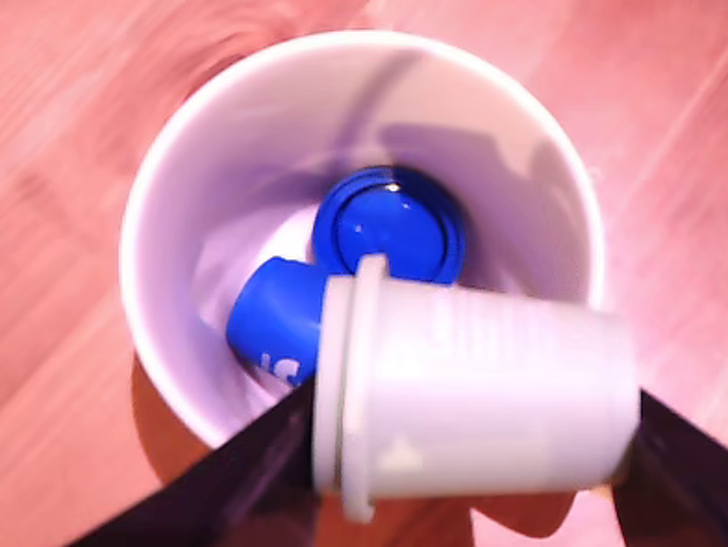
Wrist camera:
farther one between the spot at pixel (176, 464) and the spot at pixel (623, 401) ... spot at pixel (176, 464)
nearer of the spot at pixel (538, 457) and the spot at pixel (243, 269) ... spot at pixel (538, 457)
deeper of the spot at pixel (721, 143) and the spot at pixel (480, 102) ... spot at pixel (721, 143)
